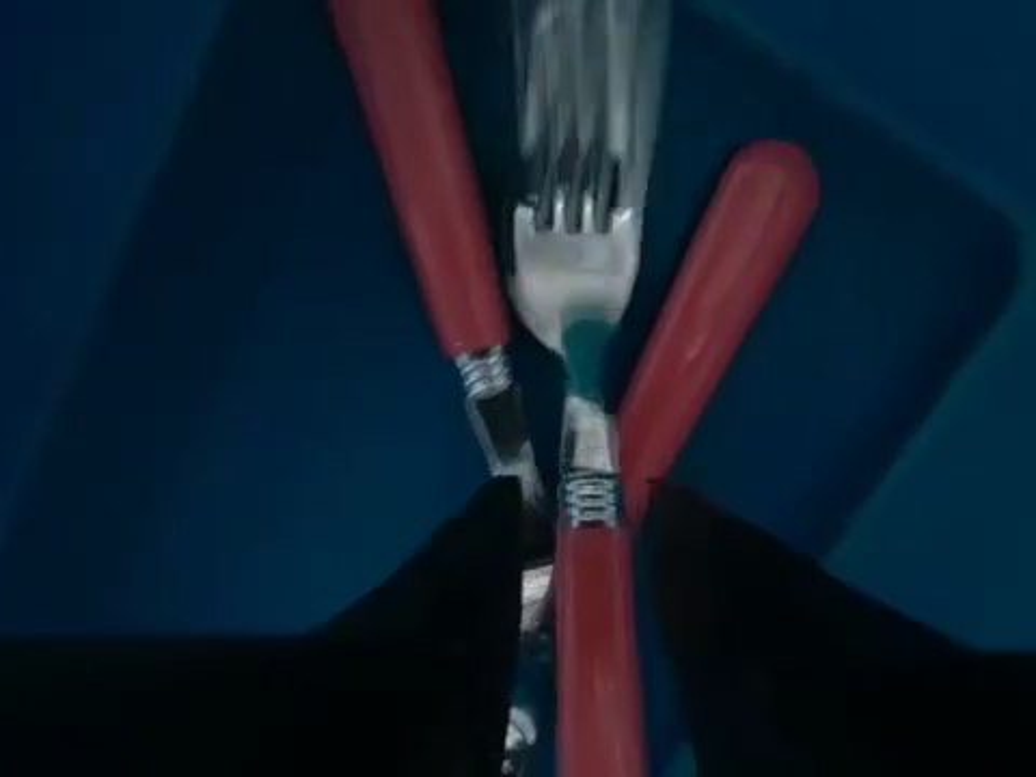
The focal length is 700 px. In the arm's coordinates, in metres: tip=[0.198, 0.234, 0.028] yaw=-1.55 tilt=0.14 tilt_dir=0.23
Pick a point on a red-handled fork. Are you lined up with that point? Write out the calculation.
Red-handled fork: pixel (579, 389)
Where the gripper would land: (597, 469)
Gap right in the picture ≈ -0.004 m
Gap up in the picture ≈ 0.015 m
Picture right, in the arm's axes = (cos(yaw), sin(yaw)) = (cos(-1.55), sin(-1.55)) = (0.021, -1.000)
Picture up, in the arm's axes = (-sin(yaw), cos(yaw)) = (1.000, 0.021)
Move = gap right × picture right + gap up × picture up = -0.004 × (0.021, -1.000) + 0.015 × (1.000, 0.021) = (0.015, 0.004) m
Target = tip + move = (0.198, 0.234) + (0.015, 0.004) = (0.213, 0.238) m
Distance to move = √(0.015² + 0.004²) = 0.016 m
Lined up (within 0.02 m)? 0.016 < 0.02, so yes
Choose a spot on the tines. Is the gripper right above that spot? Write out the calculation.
Tines: pixel (568, 240)
Where the gripper would land: (597, 469)
Gap right in the picture ≈ -0.006 m
Gap up in the picture ≈ 0.042 m
Picture right, in the arm's axes = (cos(yaw), sin(yaw)) = (cos(-1.55), sin(-1.55)) = (0.021, -1.000)
Picture up, in the arm's axes = (-sin(yaw), cos(yaw)) = (1.000, 0.021)
Move = gap right × picture right + gap up × picture up = -0.006 × (0.021, -1.000) + 0.042 × (1.000, 0.021) = (0.042, 0.007) m
Target = tip + move = (0.198, 0.234) + (0.042, 0.007) = (0.240, 0.241) m
Distance to move = √(0.042² + 0.007²) = 0.043 m
Lined up (within 0.02 m)? 0.043 ≥ 0.02, so no
